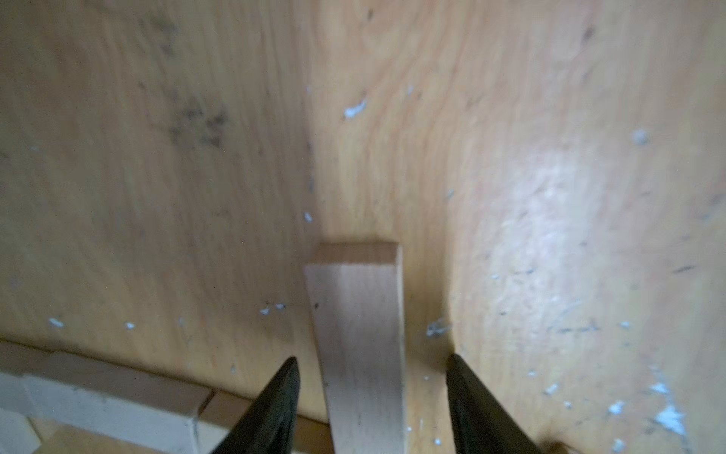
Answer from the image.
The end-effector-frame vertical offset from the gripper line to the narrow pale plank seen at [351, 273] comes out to 4 centimetres up.
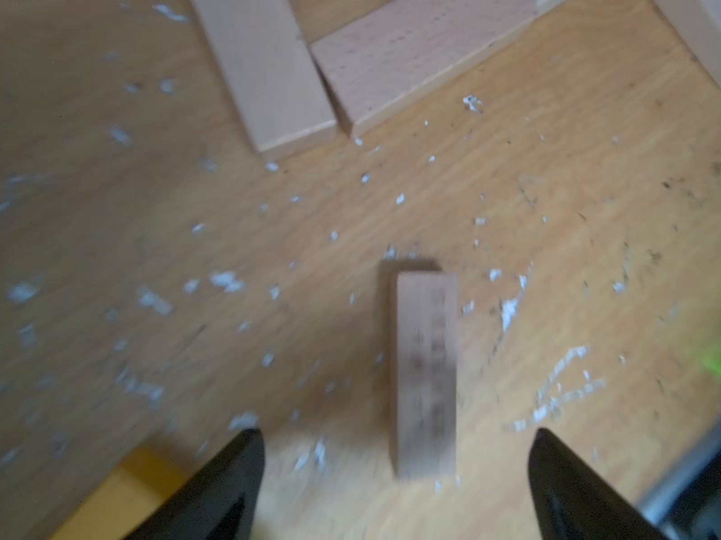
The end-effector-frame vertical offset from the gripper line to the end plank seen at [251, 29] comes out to 11 centimetres up.
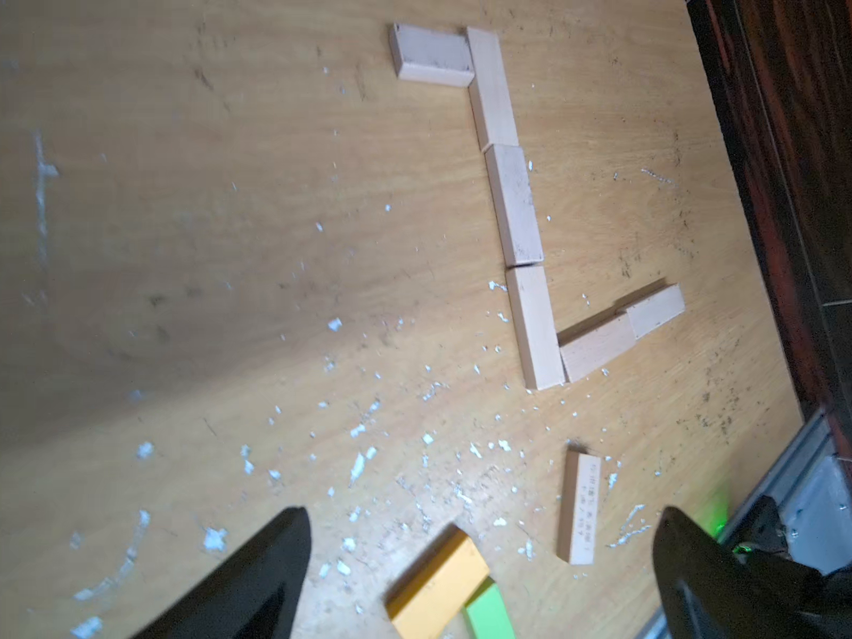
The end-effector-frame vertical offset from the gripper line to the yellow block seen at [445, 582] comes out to 14 centimetres down.
